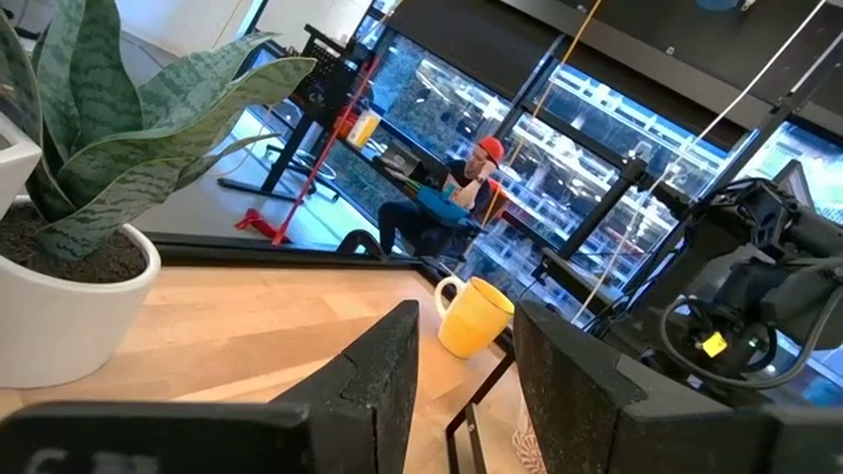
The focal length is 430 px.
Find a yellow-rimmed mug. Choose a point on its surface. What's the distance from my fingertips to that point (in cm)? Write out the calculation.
Where the fingertips would meet: pixel (465, 315), depth ≈ 11.0 cm
Yellow-rimmed mug: pixel (478, 314), depth ≈ 60.6 cm
Ahead = object depth - fingertip depth = 60.6 - 11.0 = 49.6 cm
Right of the fingertips ≈ 6.6 cm
Down from the fingertips ≈ 8.5 cm
Straight-line distance = sqrt(ahead^2 + right^2 + down^2) = sqrt(49.6^2 + 6.6^2 + 8.5^2) = 50.8 cm
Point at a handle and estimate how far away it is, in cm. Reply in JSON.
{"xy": [452, 281], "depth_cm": 67.8}
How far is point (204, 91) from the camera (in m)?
0.25
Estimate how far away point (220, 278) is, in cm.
43.2
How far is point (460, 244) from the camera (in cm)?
248.1
